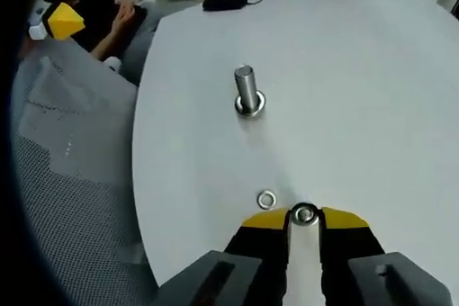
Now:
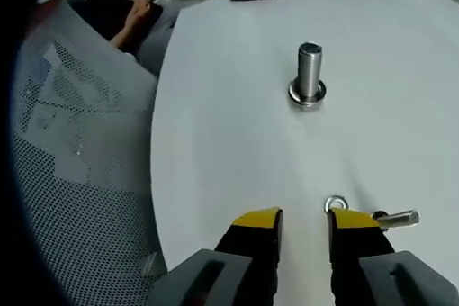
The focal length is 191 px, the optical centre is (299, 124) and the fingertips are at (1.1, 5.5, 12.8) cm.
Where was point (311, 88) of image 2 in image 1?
[251, 102]
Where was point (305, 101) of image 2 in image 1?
[247, 112]
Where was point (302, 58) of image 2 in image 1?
[238, 80]
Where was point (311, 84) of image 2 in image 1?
[250, 98]
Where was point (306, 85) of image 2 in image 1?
[246, 100]
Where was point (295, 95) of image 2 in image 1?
[240, 107]
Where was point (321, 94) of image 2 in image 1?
[261, 105]
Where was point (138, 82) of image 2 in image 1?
[120, 90]
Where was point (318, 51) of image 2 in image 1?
[250, 73]
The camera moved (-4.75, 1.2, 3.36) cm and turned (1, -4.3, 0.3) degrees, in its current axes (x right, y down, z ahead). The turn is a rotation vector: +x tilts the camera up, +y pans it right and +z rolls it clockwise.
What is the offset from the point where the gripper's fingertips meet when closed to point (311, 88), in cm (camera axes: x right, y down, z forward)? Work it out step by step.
Same point in image 1: (251, 102)
Lens distortion: small
With the camera's turn undone = (251, 102) rotated by (-1, 4.3, -0.3) degrees = (266, 106)
Disparity in x = 266 - 311 = -45 px
Pixels from centre = 266 - 299 = -33 px
Depth = (focal length * move right - pixels from centre * move ahead) / disparity = (191 * (-4.75) - (-33) * 3.36) / (-45) = (-907.25 - (-110.88)) / (-45) = -796.37 / (-45) = 17.7 cm
Right of the camera = (x - centre x) * depth / focal length = (311 - 299) * 17.7 / 191 = 1.1 cm
Down from the camera = (y - centre y) * depth / focal length = (88 - 124) * 17.7 / 191 = -3.3 cm
Offset = (right, down, depth) - fingertips = (1.1, -3.3, 17.7) - (1.1, 5.5, 12.8) = (0.0, -8.8, 4.9) cm
Between the fingers? no
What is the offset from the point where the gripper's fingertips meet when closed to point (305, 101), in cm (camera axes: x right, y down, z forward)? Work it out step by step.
Same point in image 1: (247, 112)
Lens distortion: small
With the camera's turn undone = (247, 112) rotated by (-1, 4.3, -0.3) degrees = (262, 116)
Disparity in x = 262 - 305 = -43 px
Pixels from centre = 262 - 299 = -37 px
Depth = (focal length * move right - pixels from centre * move ahead) / disparity = (191 * (-4.75) - (-37) * 3.36) / (-43) = (-907.25 - (-124.32)) / (-43) = -782.93 / (-43) = 18.2 cm
Right of the camera = (x - centre x) * depth / focal length = (305 - 299) * 18.2 / 191 = 0.6 cm
Down from the camera = (y - centre y) * depth / focal length = (101 - 124) * 18.2 / 191 = -2.2 cm
Offset = (right, down, depth) - fingertips = (0.6, -2.2, 18.2) - (1.1, 5.5, 12.8) = (-0.5, -7.7, 5.4) cm
Between the fingers? no
